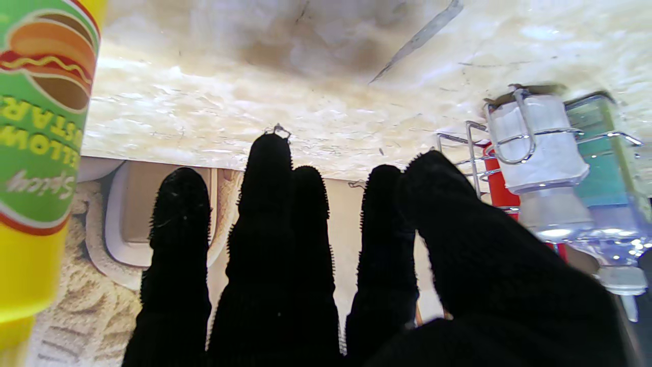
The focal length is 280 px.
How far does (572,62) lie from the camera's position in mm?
157

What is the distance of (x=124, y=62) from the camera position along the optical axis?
0.492 feet

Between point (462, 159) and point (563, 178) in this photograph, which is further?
point (462, 159)

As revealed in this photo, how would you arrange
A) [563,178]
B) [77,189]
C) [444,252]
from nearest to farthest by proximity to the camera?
1. [444,252]
2. [563,178]
3. [77,189]

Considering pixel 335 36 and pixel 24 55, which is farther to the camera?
pixel 335 36

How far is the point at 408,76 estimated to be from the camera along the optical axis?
0.167m

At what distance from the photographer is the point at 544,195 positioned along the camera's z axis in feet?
0.554

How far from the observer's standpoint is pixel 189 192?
3.79 inches

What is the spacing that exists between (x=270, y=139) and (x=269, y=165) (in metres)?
0.011

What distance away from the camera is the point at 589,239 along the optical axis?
0.185 metres

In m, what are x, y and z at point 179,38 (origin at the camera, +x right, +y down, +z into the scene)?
(-0.065, -0.070, 0.134)

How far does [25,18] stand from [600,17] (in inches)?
8.67

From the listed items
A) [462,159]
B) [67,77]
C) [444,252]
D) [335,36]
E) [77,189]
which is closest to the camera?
[444,252]

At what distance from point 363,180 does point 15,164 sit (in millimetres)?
389

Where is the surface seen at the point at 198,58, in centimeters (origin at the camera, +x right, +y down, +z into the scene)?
(-6.1, -6.6, 14.8)

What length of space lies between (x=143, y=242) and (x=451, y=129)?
31.3 cm

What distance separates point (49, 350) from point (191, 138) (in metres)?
0.207

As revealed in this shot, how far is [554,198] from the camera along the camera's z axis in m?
0.167

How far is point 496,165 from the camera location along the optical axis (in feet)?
0.831

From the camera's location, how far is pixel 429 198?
0.230ft

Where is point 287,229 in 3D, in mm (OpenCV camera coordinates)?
(-9, 15, 90)

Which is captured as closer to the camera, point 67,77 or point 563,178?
point 67,77
